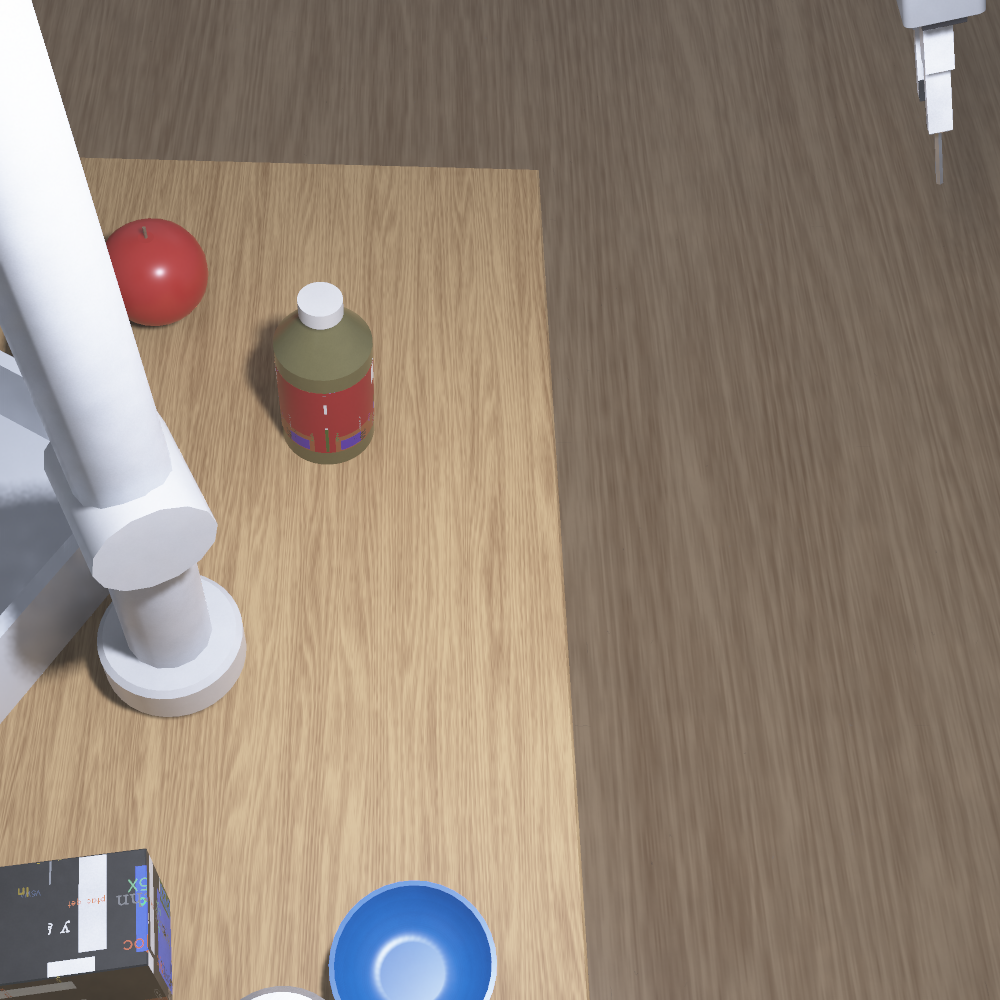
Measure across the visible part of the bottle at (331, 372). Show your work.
Actual size ≈ 6.6 cm
Opposite edges: (276, 374), (373, 372)
Size in pixels = sqrt((373 - 276)^2 + (374 - 372)^2) = 97 px
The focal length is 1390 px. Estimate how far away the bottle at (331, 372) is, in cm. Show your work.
Distance = focal length * actual size / size in pixels = 1390 * 6.6 / 97 = 94.6 cm
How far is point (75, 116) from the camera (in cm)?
204.0
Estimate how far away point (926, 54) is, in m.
0.802
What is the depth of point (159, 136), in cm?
202.9
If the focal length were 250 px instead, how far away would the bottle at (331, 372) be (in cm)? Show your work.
Distance = focal length * actual size / size in pixels = 250 * 6.6 / 97 = 17.0 cm
